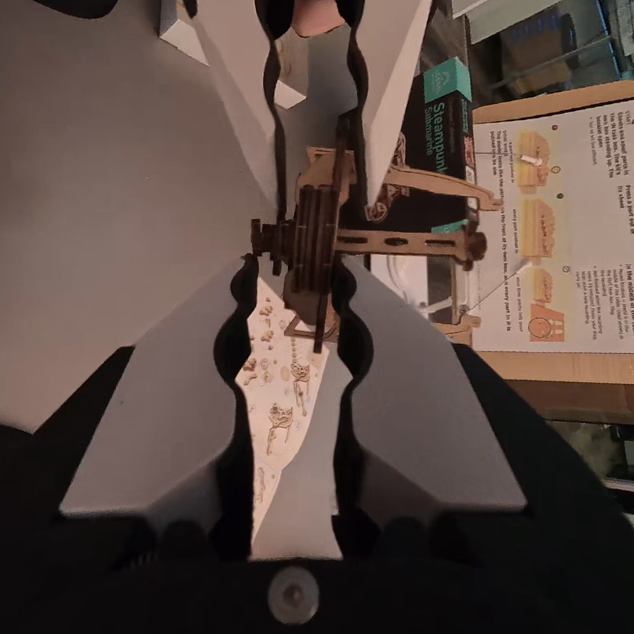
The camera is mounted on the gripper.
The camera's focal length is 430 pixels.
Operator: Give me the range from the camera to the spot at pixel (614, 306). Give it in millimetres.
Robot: 468
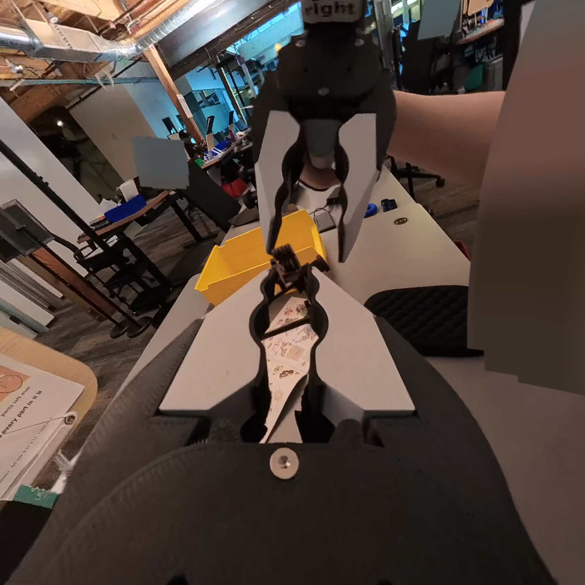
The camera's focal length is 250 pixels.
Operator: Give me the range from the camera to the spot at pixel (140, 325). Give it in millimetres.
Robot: 2242
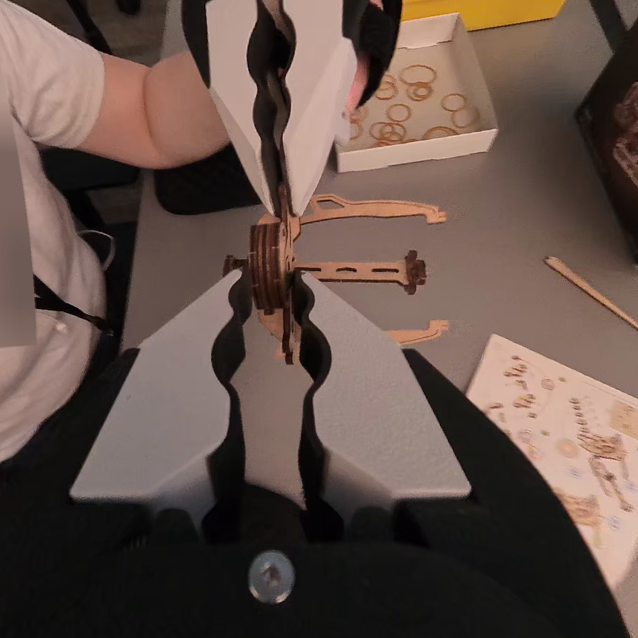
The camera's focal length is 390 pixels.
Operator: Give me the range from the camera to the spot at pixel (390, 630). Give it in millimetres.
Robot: 48
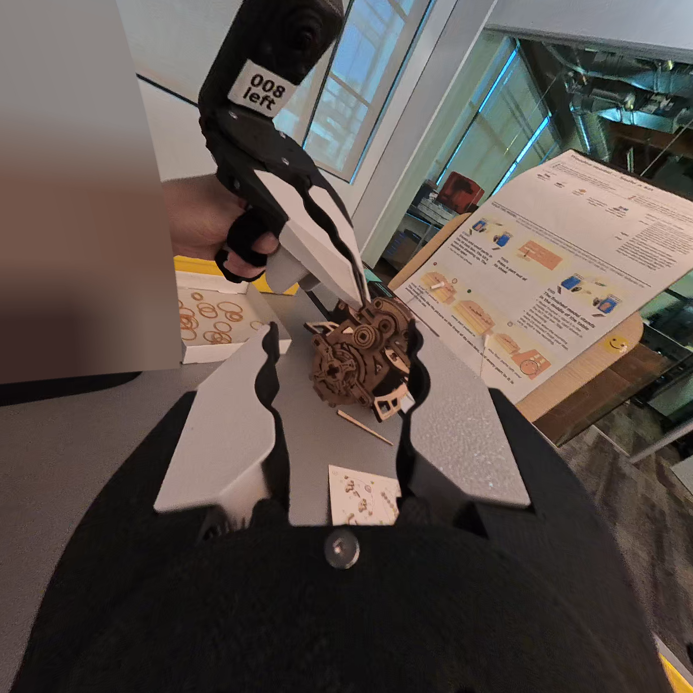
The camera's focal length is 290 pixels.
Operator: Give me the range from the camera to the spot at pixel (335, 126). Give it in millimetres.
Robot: 2880
